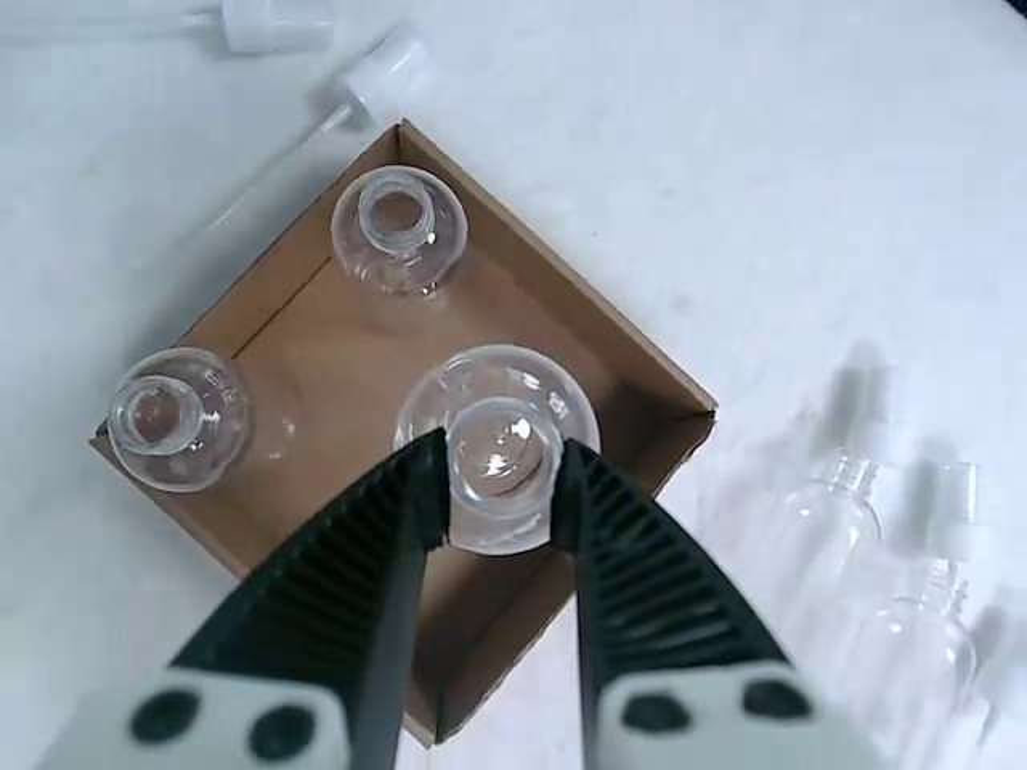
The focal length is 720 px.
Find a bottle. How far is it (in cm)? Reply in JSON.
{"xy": [186, 421], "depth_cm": 19.3}
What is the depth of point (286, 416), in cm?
29.9
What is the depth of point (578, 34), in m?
0.326
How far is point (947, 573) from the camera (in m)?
0.317
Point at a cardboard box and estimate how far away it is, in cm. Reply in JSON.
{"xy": [294, 316], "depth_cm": 30.3}
